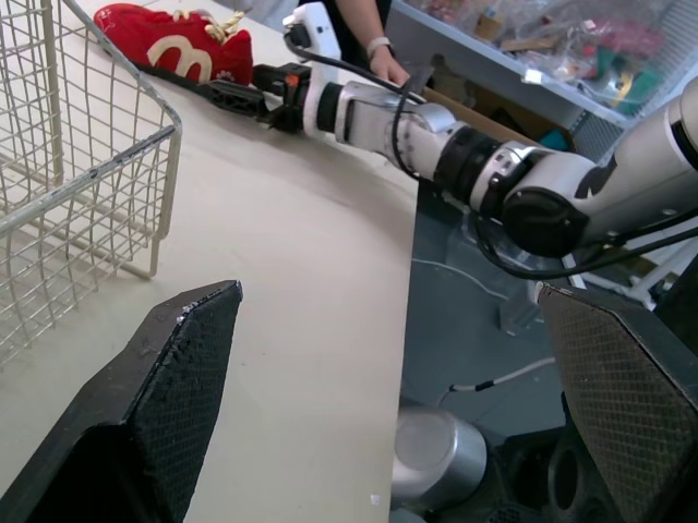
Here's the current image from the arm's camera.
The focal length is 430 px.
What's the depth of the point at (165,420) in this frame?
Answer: roughly 0.064 m
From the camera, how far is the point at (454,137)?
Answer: roughly 0.379 m
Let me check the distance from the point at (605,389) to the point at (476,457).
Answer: roughly 0.331 m
